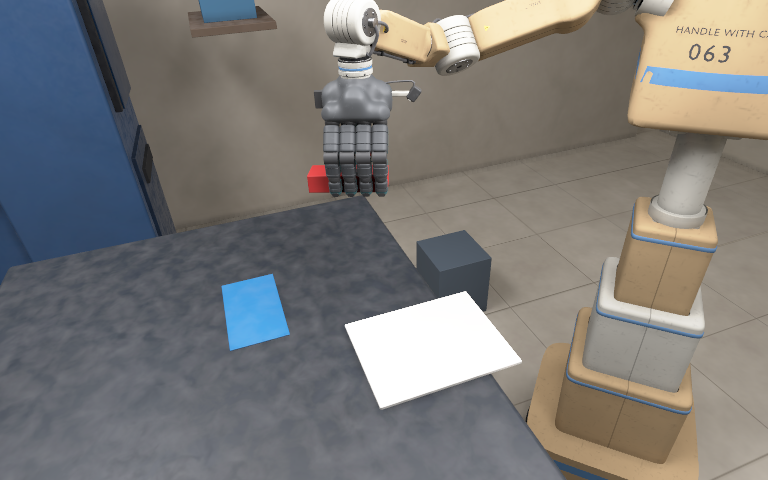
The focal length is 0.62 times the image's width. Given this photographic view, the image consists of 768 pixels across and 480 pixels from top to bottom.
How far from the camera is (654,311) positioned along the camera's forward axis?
4.178ft

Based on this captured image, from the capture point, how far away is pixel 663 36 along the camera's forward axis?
38.30 inches

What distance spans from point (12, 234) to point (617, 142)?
4083 mm

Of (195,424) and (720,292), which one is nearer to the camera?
(195,424)

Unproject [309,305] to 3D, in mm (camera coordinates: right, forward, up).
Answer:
(-163, 1058, -144)

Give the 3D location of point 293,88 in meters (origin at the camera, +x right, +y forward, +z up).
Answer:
(-0.547, 2.912, 0.915)

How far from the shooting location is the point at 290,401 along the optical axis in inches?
33.32

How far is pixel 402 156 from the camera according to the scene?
3413 mm

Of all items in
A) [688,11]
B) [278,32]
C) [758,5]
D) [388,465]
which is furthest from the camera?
[278,32]

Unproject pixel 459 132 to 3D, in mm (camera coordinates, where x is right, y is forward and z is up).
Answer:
(544, 3474, 775)

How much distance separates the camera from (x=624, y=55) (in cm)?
362.9

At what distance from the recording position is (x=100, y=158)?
185.5cm

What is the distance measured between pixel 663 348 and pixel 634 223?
0.358 metres

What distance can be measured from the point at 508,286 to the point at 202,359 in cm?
185.9

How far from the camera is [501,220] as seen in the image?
3049mm

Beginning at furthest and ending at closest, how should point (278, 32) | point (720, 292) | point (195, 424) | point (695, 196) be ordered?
point (278, 32) > point (720, 292) > point (695, 196) > point (195, 424)

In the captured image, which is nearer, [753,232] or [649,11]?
[649,11]

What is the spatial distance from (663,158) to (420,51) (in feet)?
11.377

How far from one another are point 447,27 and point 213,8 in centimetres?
140.3

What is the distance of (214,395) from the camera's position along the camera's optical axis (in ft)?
2.833

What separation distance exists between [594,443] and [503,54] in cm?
259.2

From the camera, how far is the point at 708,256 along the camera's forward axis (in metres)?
1.152
